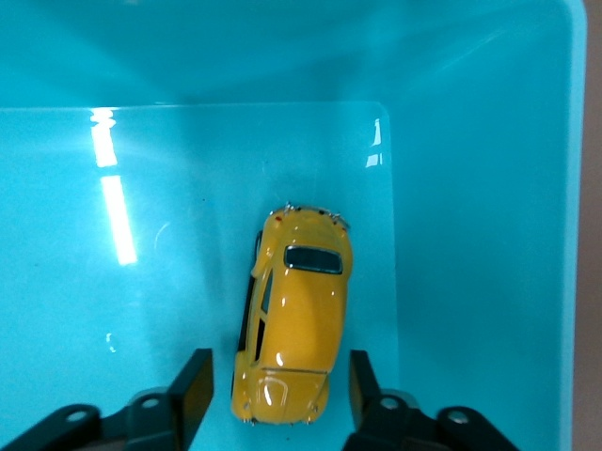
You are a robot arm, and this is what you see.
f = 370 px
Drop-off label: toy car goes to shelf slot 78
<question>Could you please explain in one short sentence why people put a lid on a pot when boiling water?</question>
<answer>A lid traps heat so the water boils faster.</answer>
<question>Tell me whether the spot at pixel (97, 309) is closer to the camera than the bin seen at (489, 236). Return JSON.</question>
<answer>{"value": false}</answer>
<question>I want to know how far the spot at pixel (406, 259) is from the camera. Measure in cm. Round it. Return JSON.</question>
<answer>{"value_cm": 19}</answer>
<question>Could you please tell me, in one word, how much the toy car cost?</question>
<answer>Unknown</answer>
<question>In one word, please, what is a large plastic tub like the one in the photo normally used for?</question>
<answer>Storage</answer>
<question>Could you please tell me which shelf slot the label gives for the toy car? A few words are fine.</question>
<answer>Shelf slot 78</answer>
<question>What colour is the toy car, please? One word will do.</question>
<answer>Yellow</answer>
